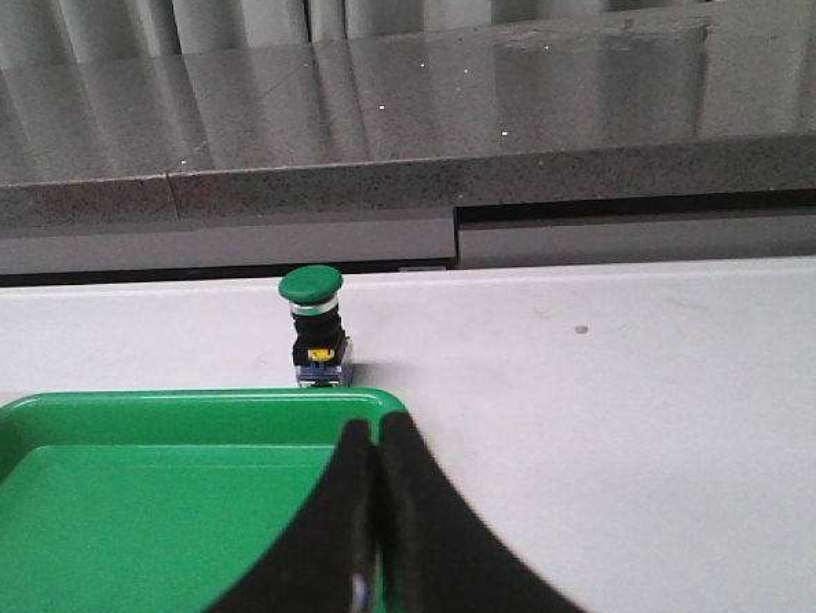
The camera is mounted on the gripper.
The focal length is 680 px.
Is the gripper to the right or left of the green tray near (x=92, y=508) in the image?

right

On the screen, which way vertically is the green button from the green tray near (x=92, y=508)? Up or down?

up

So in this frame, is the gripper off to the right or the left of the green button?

right

